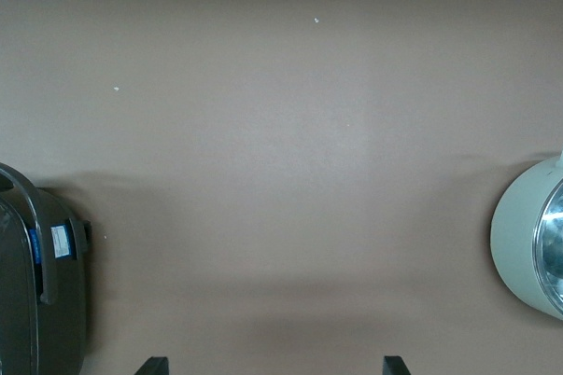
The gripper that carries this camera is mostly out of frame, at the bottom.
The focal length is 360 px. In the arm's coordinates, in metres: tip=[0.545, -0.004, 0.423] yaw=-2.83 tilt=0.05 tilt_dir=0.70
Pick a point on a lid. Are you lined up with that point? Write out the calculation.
Lid: at (15, 261)
Spot straight below the gripper: (307, 237)
Offset right in the picture ≈ -0.360 m
Offset up in the picture ≈ -0.004 m
Picture right, in the arm's axes = (cos(yaw), sin(yaw)) = (cos(-2.83), sin(-2.83)) = (-0.952, -0.307)
Picture up, in the arm's axes = (-sin(yaw), cos(yaw)) = (0.307, -0.952)
Move = offset right * picture right + offset up * picture up = -0.360 * (-0.952, -0.307) + (-0.004) * (0.307, -0.952) = (0.341, 0.114) m
New position = tip + move = (0.545, -0.004) + (0.341, 0.114) = (0.886, 0.110) m
Distance to move = sqrt(0.341^2 + 0.114^2) = 0.360 m
Lined up (within 0.02 m)? 0.360 >= 0.02, so no
